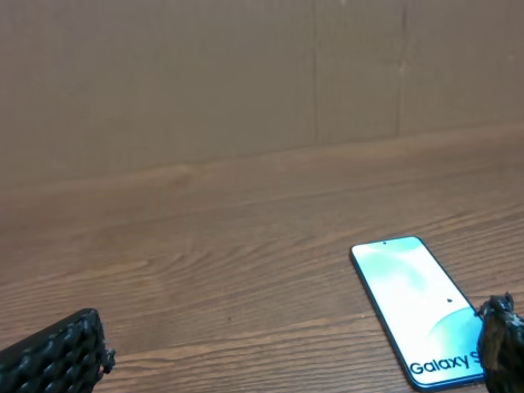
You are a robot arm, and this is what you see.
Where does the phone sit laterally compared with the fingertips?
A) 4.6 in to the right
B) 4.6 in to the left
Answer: A) 4.6 in to the right
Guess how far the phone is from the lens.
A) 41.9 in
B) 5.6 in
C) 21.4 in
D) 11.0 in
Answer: D) 11.0 in
